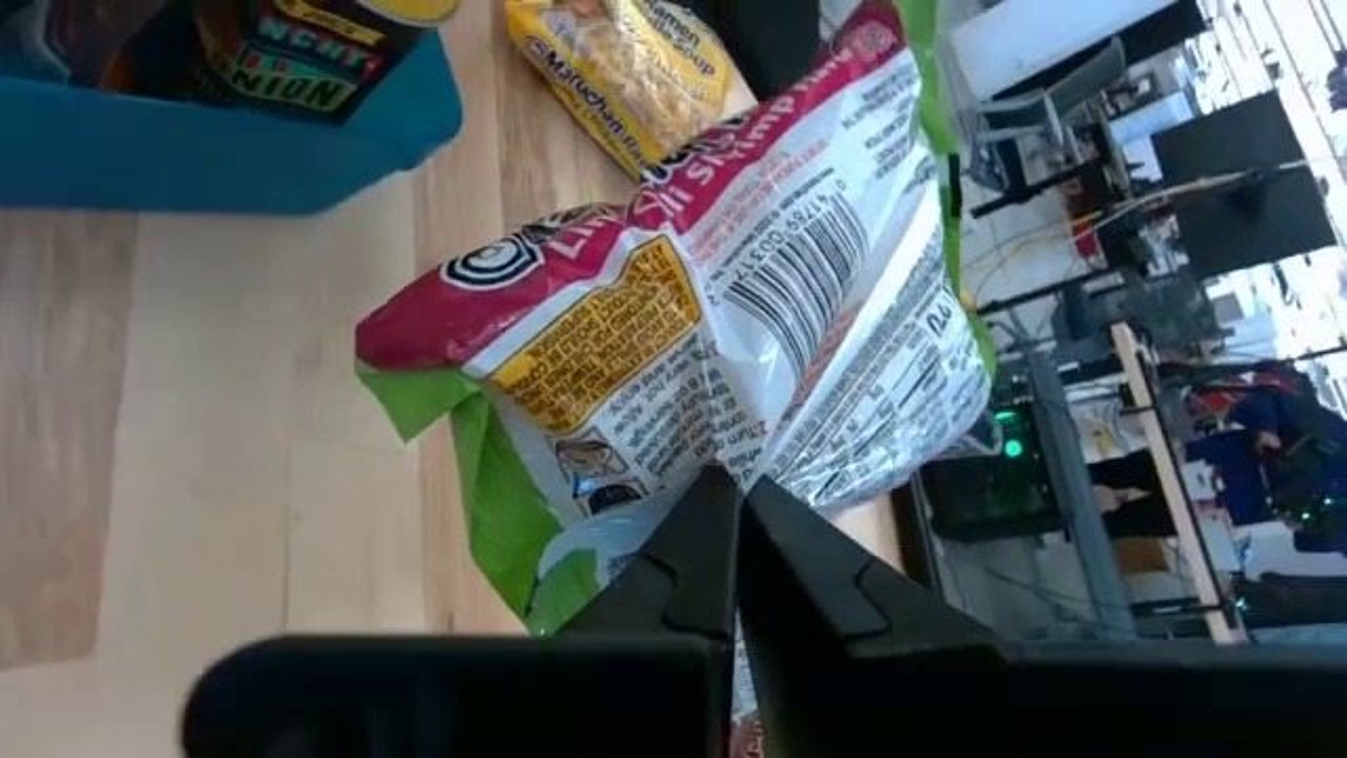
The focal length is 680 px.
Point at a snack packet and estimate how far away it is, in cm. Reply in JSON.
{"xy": [718, 325], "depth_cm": 10.6}
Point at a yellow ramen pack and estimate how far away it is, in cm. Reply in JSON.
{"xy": [634, 64], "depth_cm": 35.2}
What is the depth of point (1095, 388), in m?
3.068
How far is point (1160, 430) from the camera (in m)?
2.705
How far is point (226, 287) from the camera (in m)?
0.211
